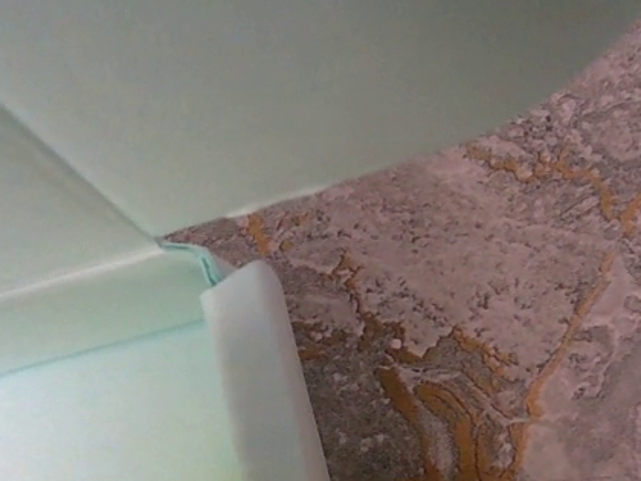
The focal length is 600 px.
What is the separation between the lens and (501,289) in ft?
0.315

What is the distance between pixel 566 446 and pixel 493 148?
0.164 ft

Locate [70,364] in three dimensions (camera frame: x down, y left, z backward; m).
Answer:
(0.020, 0.039, -0.095)

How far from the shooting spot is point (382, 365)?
96 mm

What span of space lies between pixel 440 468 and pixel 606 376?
3.1 centimetres

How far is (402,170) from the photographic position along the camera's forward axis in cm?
10.0

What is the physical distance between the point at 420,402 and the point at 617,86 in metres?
0.062

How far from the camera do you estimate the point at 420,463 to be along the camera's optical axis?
0.093 metres

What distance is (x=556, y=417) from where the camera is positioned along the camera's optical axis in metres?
0.092

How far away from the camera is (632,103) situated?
0.098m

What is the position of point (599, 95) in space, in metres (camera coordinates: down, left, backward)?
(-0.024, -0.046, -0.099)

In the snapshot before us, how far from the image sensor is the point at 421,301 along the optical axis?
0.097 meters

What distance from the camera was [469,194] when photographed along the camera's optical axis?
9.9 centimetres

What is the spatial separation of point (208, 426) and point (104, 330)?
0.022 metres

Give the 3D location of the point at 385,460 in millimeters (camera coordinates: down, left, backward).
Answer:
(36, -11, -94)

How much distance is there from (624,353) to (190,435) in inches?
2.78

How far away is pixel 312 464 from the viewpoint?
59 mm

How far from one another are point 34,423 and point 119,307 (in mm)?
23
